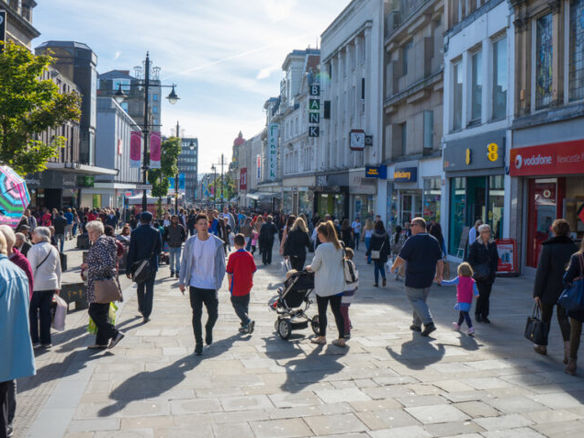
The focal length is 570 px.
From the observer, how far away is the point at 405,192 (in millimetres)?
27825

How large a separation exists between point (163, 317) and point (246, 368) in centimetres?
366

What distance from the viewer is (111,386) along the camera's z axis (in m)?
6.25

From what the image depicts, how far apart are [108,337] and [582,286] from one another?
5.91 m

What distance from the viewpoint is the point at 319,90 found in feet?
146

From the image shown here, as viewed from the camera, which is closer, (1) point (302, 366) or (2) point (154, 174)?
(1) point (302, 366)

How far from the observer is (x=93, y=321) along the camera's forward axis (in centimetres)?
785

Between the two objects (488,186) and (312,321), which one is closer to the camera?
(312,321)

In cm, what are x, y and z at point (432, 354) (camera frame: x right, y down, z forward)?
(192, 185, 781)

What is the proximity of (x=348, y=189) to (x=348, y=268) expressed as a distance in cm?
2796

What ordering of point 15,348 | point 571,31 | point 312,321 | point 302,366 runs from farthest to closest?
point 571,31, point 312,321, point 302,366, point 15,348

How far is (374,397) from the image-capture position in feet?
19.7

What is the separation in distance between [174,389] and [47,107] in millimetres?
15691

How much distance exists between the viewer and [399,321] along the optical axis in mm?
10128

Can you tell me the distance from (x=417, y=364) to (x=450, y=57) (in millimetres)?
17091

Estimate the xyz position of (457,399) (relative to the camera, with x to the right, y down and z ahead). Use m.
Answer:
(1.71, 1.87, 5.93)

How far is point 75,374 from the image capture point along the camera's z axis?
6643 millimetres

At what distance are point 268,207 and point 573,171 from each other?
5737 cm

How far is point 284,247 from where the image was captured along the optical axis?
13.3 meters

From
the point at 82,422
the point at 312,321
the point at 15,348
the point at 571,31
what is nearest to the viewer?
the point at 15,348

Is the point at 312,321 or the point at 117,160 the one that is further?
the point at 117,160

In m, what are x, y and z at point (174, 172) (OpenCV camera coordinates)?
(-11.76, -4.67, 56.83)

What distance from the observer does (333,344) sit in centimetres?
832
